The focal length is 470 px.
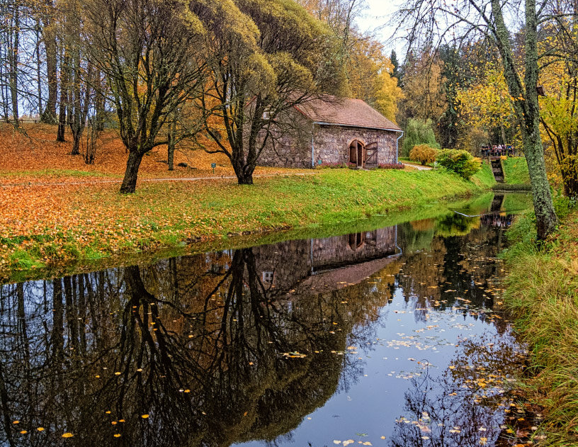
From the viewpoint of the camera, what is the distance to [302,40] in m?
17.5

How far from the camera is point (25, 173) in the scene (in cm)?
1815

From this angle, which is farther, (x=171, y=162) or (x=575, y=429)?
(x=171, y=162)

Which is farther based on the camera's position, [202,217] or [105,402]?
[202,217]

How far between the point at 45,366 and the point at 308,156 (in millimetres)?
23201

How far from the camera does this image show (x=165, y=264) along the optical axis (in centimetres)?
1087

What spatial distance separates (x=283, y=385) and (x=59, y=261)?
23.5 feet

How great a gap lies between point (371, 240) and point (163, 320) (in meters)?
9.15

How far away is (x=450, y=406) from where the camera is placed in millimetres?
4988

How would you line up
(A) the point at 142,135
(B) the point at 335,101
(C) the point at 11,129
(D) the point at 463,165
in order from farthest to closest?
(D) the point at 463,165
(C) the point at 11,129
(B) the point at 335,101
(A) the point at 142,135

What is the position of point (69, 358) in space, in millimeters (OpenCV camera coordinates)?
(-2729, 1664, 5998)

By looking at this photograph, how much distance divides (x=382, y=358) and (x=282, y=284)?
3.67 m

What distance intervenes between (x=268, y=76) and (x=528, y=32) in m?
8.80

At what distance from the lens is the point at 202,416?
4831 mm

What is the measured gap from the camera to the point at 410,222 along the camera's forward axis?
19.5 metres

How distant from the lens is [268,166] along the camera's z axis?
91.0 feet

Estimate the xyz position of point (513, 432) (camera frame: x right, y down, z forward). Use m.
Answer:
(2.11, 1.95, 4.47)

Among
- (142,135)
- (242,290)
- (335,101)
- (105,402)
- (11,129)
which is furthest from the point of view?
(11,129)

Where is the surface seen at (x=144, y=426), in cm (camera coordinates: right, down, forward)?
(-137, 193, 460)

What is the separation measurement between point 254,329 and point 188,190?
10.6 metres

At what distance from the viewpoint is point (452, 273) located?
35.6ft

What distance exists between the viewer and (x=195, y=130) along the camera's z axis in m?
17.8

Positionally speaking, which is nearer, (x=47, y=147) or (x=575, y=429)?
(x=575, y=429)
